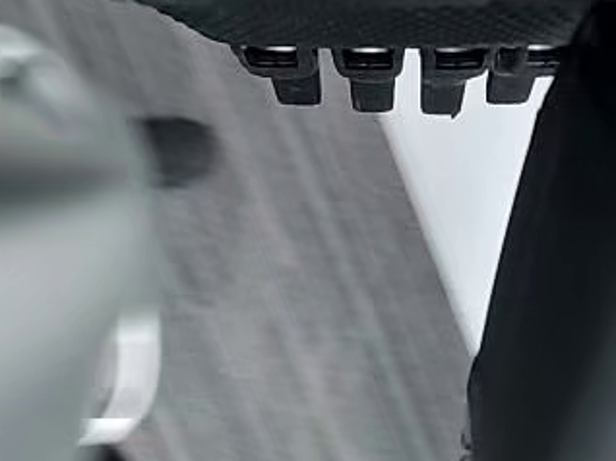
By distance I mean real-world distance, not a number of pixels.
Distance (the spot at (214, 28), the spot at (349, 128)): 563 millimeters
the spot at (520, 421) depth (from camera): 60 millimeters
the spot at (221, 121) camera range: 620 millimeters
